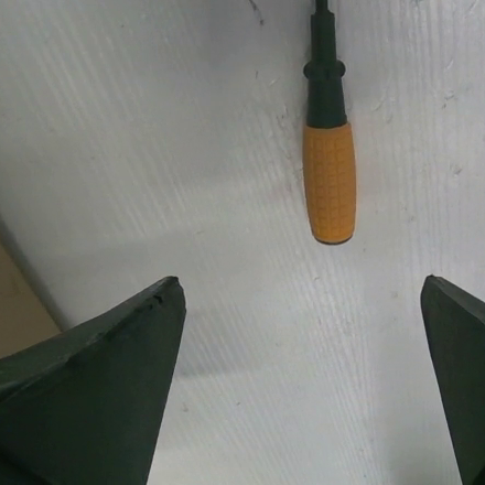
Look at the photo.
How much left-right adjustment before the fingers are lined up with the screwdriver? [millimeters] A rough figure will do. right by 10
